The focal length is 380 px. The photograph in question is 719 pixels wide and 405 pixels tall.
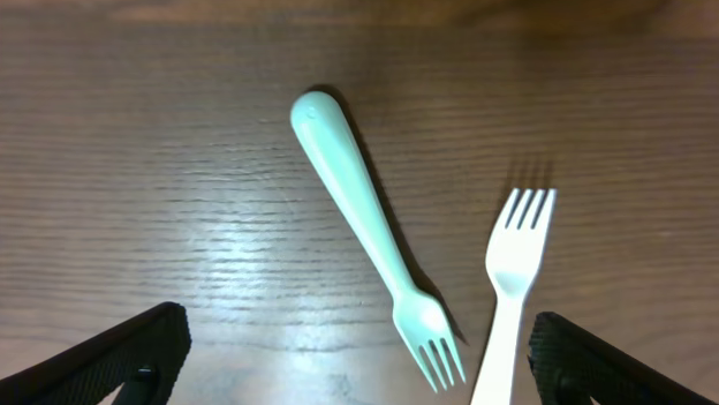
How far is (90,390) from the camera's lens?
6.4 centimetres

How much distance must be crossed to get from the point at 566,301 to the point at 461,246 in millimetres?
63

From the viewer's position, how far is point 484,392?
0.210 meters

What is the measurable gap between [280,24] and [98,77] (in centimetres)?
8.6

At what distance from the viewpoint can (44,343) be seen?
0.695 ft

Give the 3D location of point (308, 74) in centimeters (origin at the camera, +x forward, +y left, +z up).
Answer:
(16.0, 2.2, 5.5)

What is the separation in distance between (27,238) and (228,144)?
0.123m

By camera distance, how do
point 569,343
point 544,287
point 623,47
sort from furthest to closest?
1. point 544,287
2. point 623,47
3. point 569,343

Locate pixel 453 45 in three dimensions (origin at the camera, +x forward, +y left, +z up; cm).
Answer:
(15.4, -3.9, 6.5)

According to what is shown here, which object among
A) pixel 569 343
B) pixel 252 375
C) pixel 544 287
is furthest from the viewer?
pixel 252 375

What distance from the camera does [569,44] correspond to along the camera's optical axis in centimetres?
15.3

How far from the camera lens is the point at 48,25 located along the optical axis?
0.158 metres

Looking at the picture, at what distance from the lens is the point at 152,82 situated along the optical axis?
16.4 centimetres

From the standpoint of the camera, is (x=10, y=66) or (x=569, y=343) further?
(x=10, y=66)

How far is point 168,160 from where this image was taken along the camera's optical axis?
175 millimetres

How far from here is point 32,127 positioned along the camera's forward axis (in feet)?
0.565

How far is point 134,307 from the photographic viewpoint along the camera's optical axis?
20.2cm

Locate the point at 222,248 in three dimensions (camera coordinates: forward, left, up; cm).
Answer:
(18.8, 6.9, -2.3)

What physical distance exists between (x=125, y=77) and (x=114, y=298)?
0.384 ft

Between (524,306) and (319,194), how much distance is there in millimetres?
120

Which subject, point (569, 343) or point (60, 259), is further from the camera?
point (60, 259)

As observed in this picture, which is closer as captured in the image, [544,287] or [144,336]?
[144,336]

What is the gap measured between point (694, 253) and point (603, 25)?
0.118 metres
